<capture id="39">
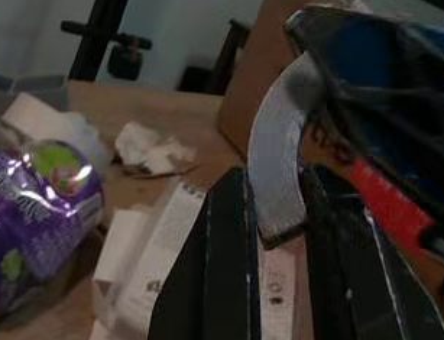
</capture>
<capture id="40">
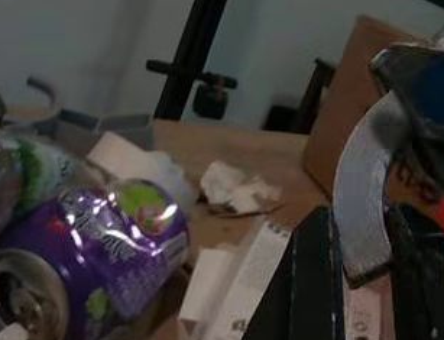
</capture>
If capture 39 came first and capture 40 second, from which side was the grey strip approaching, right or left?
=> left
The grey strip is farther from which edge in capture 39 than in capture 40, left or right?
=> right
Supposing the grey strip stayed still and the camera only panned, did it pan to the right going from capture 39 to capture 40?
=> no
